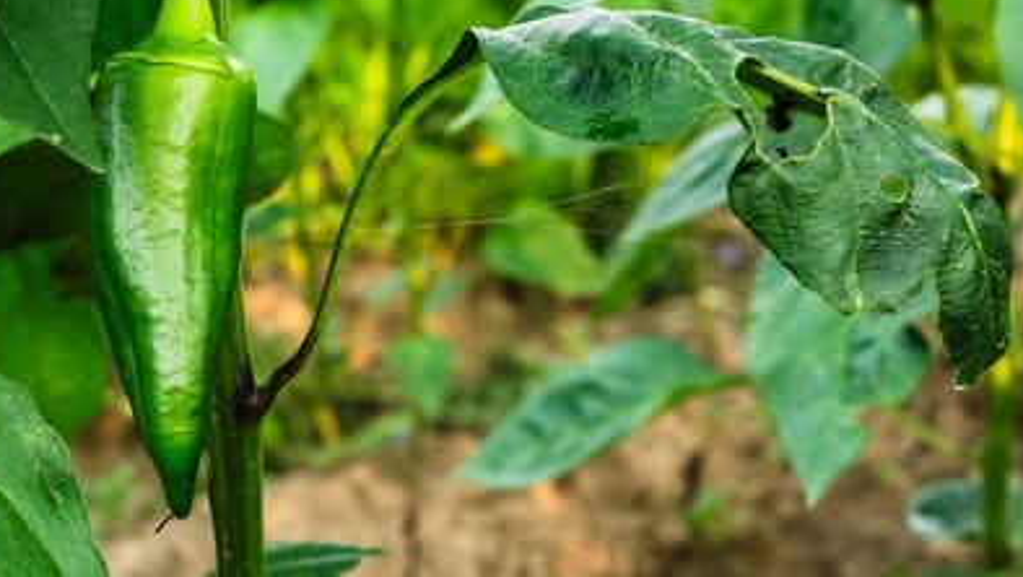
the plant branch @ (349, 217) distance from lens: 58cm
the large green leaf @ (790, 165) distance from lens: 53cm
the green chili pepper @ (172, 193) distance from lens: 54cm
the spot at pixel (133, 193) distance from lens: 54cm
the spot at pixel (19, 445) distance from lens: 56cm
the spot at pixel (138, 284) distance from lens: 54cm
